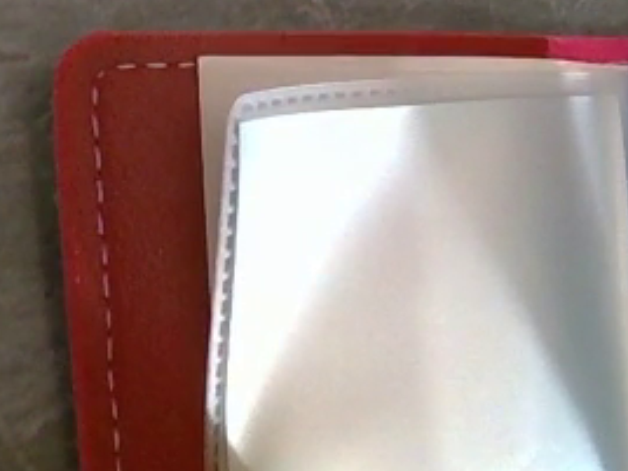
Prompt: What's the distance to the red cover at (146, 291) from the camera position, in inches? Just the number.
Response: 3.5

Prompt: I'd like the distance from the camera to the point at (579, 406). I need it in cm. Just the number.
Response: 11.1

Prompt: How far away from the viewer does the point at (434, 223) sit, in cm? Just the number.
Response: 10.1

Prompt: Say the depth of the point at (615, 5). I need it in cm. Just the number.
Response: 12.5

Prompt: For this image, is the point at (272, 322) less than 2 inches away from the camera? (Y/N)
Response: N.

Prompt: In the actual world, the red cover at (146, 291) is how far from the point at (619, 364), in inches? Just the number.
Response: 2.4

